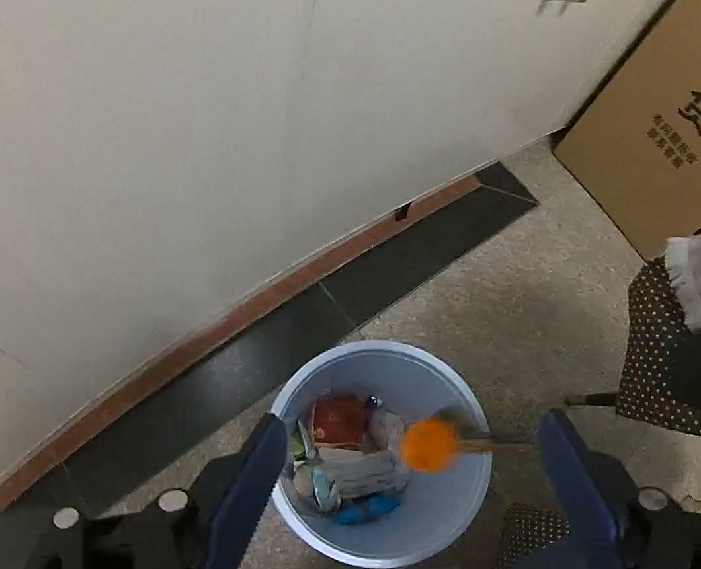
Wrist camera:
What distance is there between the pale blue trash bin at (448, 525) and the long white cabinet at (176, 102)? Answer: 48.0 centimetres
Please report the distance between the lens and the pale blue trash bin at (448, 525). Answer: 38.3 centimetres
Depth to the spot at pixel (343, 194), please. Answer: 57.9 centimetres
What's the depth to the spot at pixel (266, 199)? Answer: 46.5 centimetres
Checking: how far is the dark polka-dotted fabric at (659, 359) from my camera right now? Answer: 33.5 centimetres
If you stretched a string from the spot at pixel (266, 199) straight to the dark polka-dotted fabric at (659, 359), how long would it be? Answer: 47.7 centimetres
